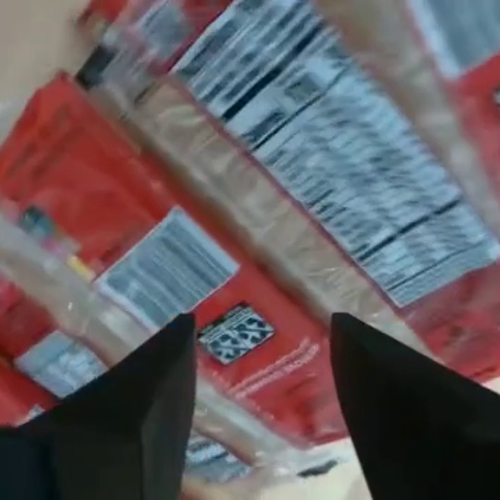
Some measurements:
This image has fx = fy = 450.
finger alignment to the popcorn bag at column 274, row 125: Right: 3 millimetres, up: 45 millimetres
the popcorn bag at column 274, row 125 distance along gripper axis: 32 millimetres
